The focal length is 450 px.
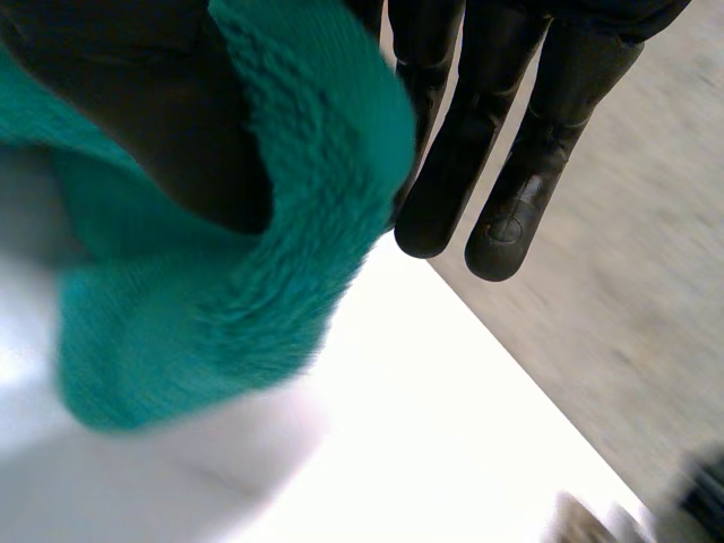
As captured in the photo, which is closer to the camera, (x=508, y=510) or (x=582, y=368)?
(x=508, y=510)

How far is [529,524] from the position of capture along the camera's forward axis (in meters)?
0.329

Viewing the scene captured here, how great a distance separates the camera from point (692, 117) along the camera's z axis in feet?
1.712

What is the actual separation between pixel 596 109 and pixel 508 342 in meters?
0.329

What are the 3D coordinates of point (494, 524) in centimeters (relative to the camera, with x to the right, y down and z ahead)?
(9.2, 17.3, 29.8)

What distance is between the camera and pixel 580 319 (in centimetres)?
58.9

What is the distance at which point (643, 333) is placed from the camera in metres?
0.558

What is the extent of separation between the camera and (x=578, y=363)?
1.946 ft

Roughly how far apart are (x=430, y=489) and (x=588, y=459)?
0.358 meters

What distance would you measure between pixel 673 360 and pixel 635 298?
8.7 centimetres

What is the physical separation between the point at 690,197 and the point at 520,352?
0.281 metres

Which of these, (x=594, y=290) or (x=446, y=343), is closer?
(x=446, y=343)

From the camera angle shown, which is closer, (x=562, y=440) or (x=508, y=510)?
(x=508, y=510)

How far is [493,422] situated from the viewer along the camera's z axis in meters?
0.412

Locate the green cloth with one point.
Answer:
(227,294)

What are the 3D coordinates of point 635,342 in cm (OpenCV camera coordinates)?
(35.2, 9.5, 56.2)

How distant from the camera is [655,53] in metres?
0.534

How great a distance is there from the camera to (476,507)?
29.7 cm
